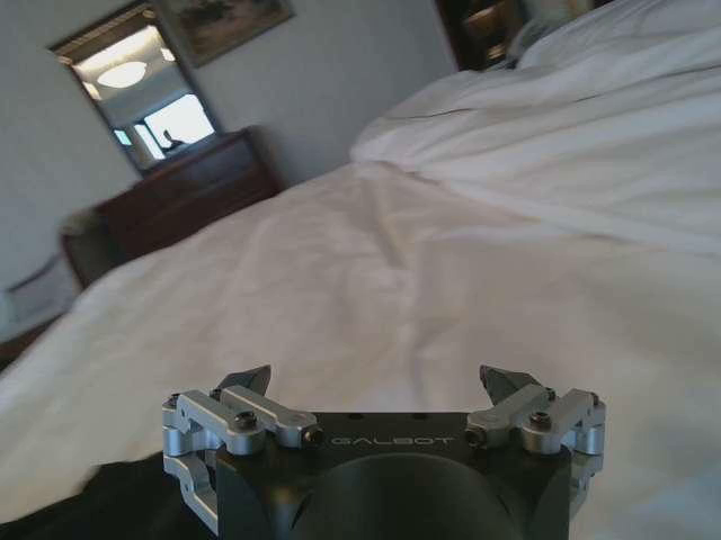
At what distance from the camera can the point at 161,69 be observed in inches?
120.92

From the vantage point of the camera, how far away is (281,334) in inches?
20.74

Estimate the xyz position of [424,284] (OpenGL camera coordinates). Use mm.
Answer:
(74, -11, -475)

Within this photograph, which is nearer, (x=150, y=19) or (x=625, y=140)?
(x=625, y=140)

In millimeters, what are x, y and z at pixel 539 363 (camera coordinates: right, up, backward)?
(122, -60, -290)

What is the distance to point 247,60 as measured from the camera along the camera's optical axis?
3133 millimetres

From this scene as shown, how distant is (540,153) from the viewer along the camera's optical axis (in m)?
0.471

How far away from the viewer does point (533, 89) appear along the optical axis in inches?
26.39

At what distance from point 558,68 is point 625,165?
1.232 ft

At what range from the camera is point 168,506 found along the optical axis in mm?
341

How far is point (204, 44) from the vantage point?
3.060 metres

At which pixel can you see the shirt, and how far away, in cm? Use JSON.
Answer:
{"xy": [68, 501], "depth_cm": 41.8}

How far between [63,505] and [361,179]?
0.838m

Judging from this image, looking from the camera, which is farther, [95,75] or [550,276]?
[95,75]

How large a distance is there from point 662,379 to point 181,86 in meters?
3.499

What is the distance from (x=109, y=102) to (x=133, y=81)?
230mm

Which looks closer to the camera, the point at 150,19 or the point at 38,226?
the point at 150,19

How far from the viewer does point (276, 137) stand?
3331 mm
